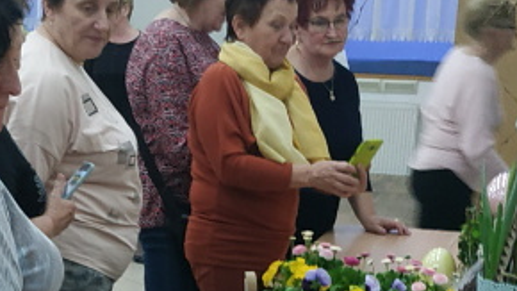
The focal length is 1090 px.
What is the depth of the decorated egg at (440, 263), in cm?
298.6
